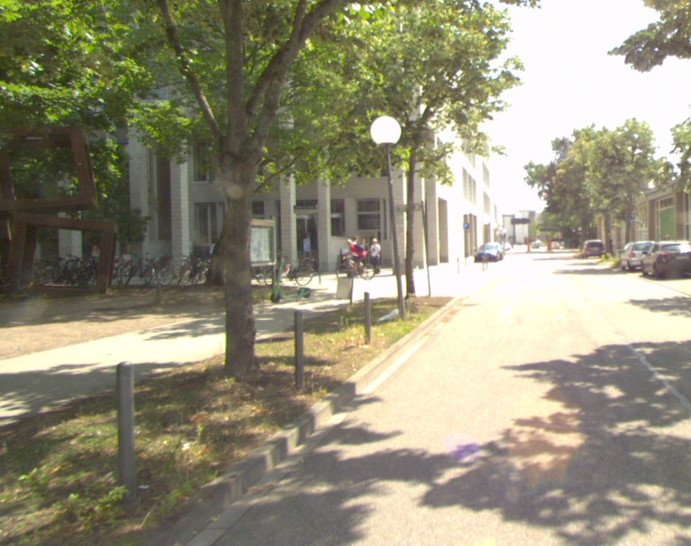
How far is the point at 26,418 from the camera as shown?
22.7 ft

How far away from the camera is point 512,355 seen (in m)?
8.73

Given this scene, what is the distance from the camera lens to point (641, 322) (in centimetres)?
1084

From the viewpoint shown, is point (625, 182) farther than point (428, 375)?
Yes

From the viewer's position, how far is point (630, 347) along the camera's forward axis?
27.7 feet

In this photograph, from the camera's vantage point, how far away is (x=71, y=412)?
703cm

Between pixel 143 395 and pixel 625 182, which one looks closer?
pixel 143 395

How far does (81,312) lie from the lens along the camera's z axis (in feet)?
56.2

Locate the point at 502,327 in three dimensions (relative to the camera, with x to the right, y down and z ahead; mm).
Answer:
(3176, 1118, 11695)

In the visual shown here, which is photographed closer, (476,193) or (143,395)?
(143,395)

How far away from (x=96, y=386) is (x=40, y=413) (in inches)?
48.0

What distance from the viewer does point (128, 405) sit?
7.03 metres

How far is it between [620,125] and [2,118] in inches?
1052

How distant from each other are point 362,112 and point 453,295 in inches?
294

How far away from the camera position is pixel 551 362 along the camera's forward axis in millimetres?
7997

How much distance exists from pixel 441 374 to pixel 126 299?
45.0ft

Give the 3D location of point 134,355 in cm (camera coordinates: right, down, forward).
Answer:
(-280, 118, 1019)

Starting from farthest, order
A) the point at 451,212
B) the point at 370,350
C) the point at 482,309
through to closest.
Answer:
1. the point at 451,212
2. the point at 482,309
3. the point at 370,350

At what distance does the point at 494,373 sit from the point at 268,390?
106 inches

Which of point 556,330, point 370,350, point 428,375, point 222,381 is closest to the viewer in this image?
point 222,381

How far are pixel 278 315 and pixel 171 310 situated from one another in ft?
9.58

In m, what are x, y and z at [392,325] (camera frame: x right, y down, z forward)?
(1.02, 1.02, 11.81)

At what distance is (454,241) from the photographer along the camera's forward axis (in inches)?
1863
